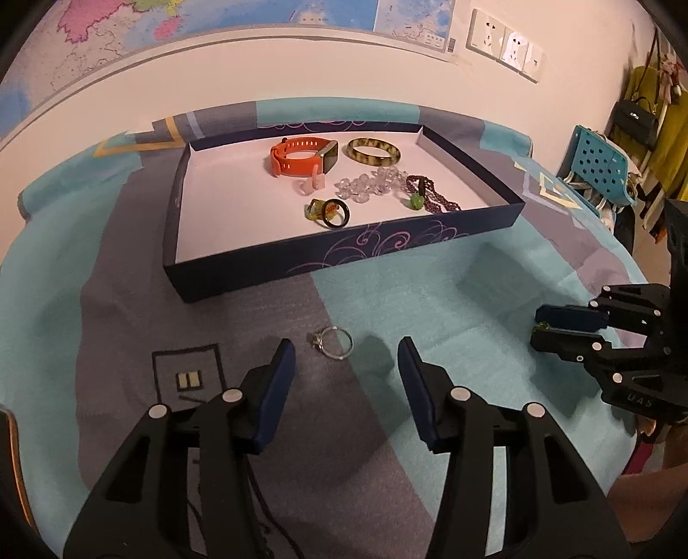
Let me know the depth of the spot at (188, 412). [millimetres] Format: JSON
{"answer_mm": 67}
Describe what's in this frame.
A gripper is poised over a small ring on a teal and grey cloth, with a shallow box of jewelry and a watch behind it, a map on the wall and a second gripper at the right.
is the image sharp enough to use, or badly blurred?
Usable, fairly sharp
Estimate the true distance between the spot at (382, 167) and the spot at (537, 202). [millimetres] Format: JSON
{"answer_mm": 232}
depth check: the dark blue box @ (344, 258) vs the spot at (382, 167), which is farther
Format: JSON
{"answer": "spot at (382, 167)"}
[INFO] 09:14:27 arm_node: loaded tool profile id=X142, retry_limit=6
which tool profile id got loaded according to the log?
The loaded tool profile id is X142.
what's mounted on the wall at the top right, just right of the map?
White power outlets
